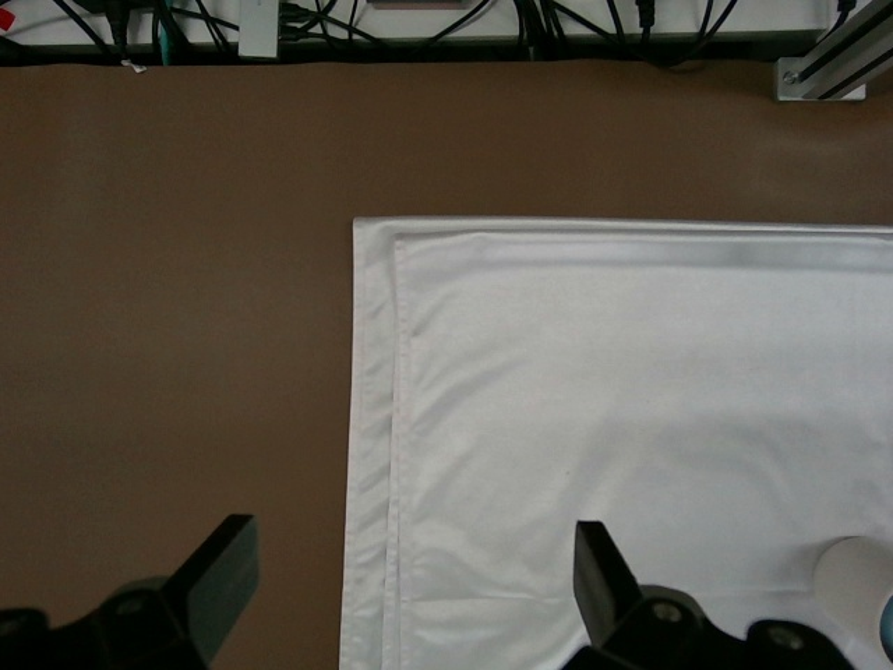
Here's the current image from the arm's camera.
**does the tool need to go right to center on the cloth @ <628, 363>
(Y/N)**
Y

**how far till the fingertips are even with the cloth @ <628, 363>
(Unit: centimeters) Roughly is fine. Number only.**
36

